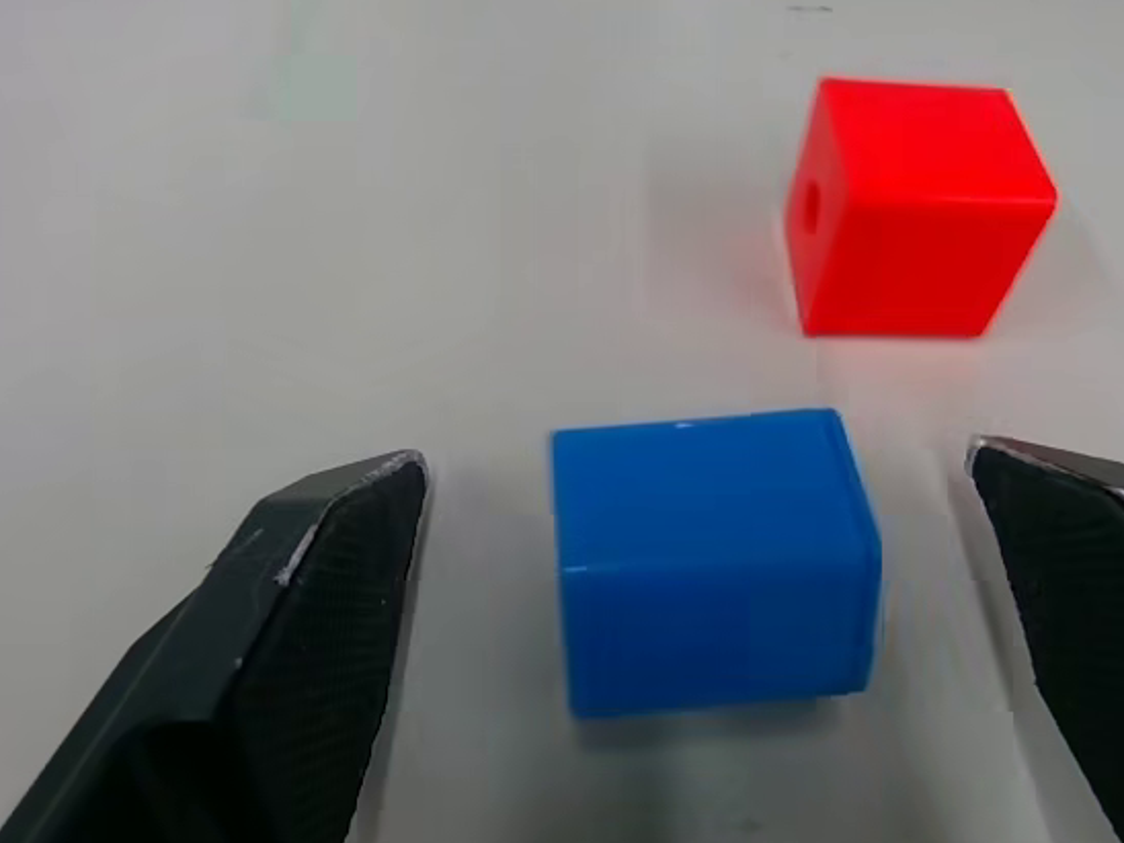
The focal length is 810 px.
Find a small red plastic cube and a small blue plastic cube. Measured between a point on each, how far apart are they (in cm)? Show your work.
Small red plastic cube: pixel (913, 204), depth ≈ 10.9 cm
Small blue plastic cube: pixel (712, 554), depth ≈ 7.7 cm
Offset in the image plane ≈ 5.2 cm
Depth offset = 10.9 - 7.7 = 3.2 cm
Total distance = √(offset in the image plane² + depth offset²) = √(5.2² + 3.2²) = 6.1 cm
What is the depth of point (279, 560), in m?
0.067
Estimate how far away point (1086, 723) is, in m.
0.077
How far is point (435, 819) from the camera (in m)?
0.087
